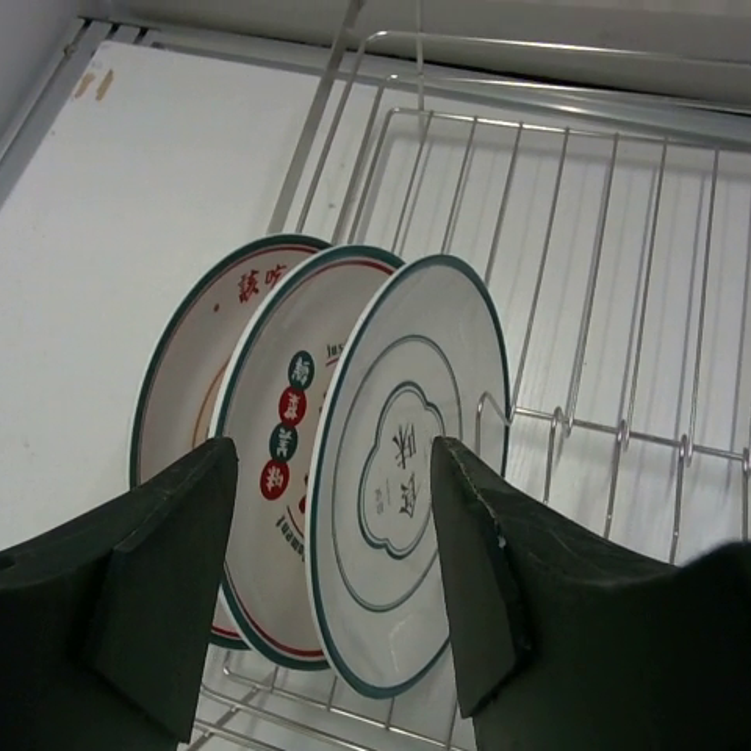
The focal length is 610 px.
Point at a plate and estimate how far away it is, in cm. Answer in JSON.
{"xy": [423, 355], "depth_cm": 26.2}
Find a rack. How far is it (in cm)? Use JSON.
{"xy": [656, 241], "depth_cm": 37.6}
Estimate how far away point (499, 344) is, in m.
0.306
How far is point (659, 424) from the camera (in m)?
0.340
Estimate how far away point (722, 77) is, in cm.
41.8
